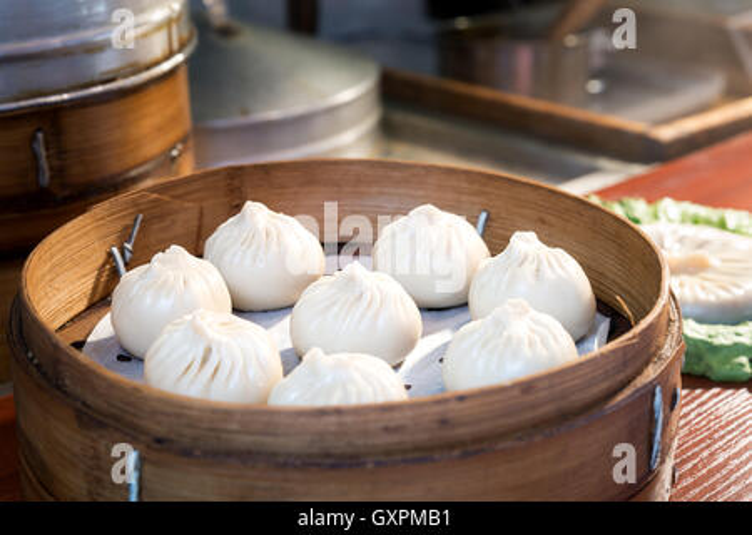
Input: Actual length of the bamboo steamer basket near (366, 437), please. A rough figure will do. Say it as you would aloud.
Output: twenty-eight centimetres
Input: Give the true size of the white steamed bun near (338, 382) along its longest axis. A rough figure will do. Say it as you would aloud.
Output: five centimetres
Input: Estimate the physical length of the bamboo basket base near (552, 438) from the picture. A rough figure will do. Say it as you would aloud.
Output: twenty-eight centimetres
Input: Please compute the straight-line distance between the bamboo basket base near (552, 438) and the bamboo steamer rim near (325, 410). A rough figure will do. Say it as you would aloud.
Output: ten centimetres
